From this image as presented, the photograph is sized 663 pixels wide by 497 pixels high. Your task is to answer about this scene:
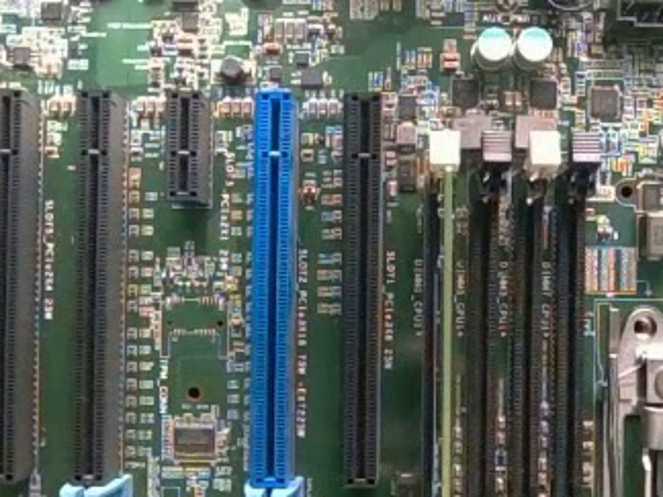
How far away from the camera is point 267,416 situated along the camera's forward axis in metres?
0.186

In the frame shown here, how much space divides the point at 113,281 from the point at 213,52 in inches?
2.36

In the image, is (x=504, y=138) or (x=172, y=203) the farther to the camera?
(x=172, y=203)

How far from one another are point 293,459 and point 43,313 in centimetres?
6.9

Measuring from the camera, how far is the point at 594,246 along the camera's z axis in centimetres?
19.0

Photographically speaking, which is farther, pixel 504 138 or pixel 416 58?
pixel 416 58

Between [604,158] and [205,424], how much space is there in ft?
0.378

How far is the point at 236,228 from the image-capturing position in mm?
197

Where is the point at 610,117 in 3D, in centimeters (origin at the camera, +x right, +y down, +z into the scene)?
(6.8, -3.2, 19.1)

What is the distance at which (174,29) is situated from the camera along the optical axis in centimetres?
20.1

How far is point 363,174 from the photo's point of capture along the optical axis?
0.190 m

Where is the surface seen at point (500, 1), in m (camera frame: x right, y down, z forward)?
(0.041, -0.060, 0.195)

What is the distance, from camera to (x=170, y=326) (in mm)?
197

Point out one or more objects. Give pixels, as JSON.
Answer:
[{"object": "ram", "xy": [449, 358]}]

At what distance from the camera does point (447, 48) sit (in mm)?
195

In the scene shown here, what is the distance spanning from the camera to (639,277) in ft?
0.619

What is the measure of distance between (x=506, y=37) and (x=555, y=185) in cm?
3.6

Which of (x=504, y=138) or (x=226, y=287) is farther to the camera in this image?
(x=226, y=287)
